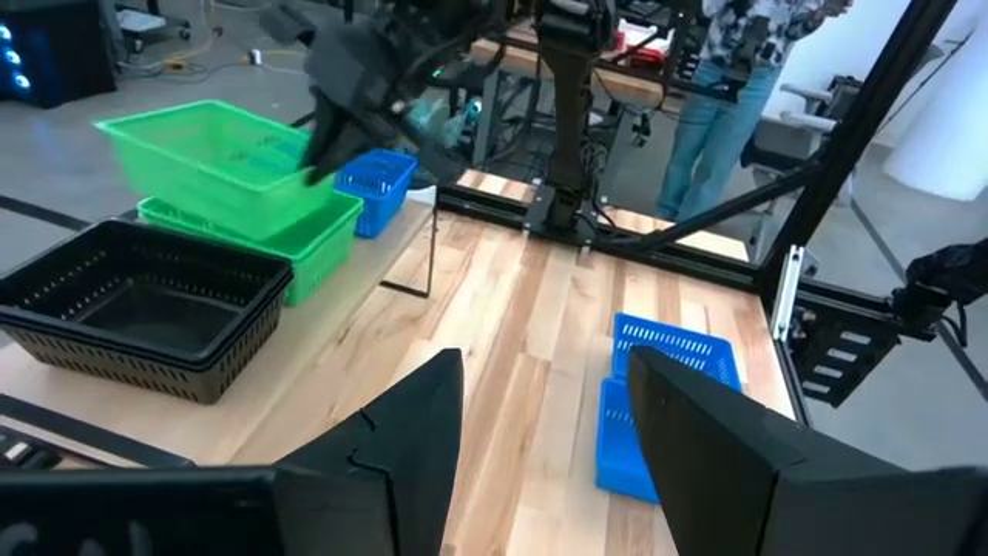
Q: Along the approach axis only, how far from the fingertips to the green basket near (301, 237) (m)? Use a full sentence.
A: In the pointing direction, the distance still to close between the jaws and the green basket near (301, 237) is 0.328 m.
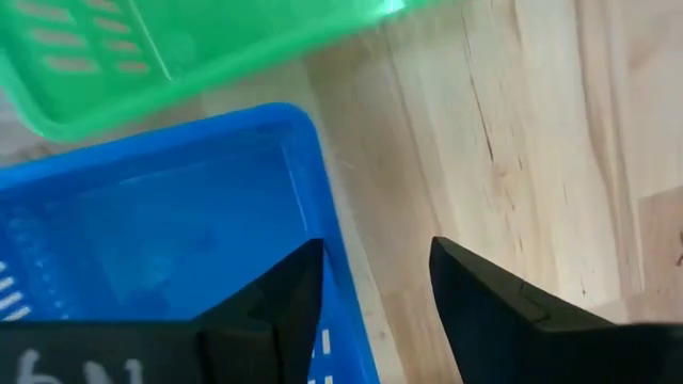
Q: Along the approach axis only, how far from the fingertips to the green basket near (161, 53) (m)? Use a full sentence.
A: In the pointing direction, the distance still to close between the jaws and the green basket near (161, 53) is 0.040 m.
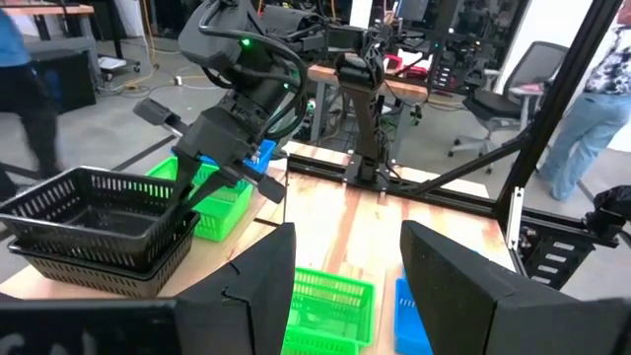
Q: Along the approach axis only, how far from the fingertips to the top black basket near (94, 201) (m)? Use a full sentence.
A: In the pointing direction, the distance still to close between the jaws and the top black basket near (94, 201) is 0.278 m.
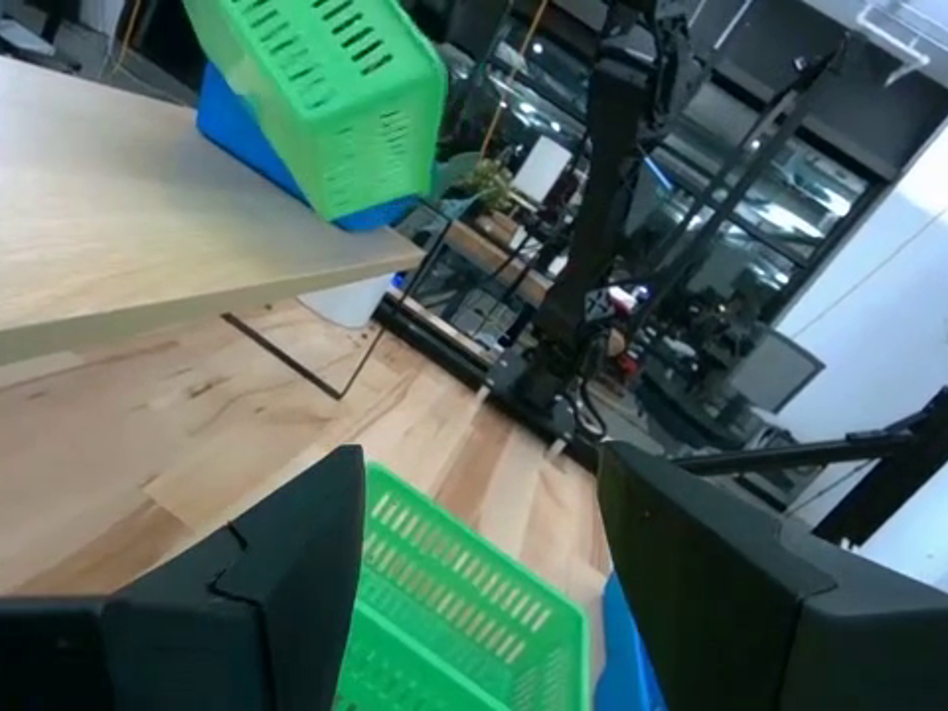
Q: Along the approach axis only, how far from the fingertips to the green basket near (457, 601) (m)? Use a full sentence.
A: In the pointing direction, the distance still to close between the jaws and the green basket near (457, 601) is 0.215 m.
